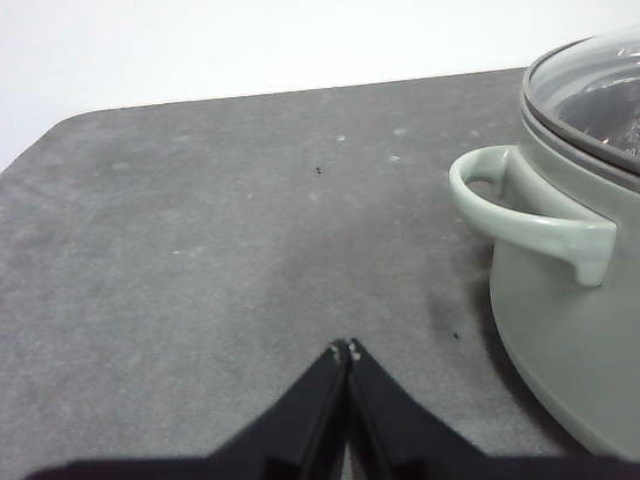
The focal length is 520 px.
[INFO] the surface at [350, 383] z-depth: 4.2 in
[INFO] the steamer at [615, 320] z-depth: 6.8 in
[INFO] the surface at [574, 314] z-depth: 7.4 in
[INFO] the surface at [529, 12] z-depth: 28.6 in
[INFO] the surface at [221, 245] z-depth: 16.5 in
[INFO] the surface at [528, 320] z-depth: 8.7 in
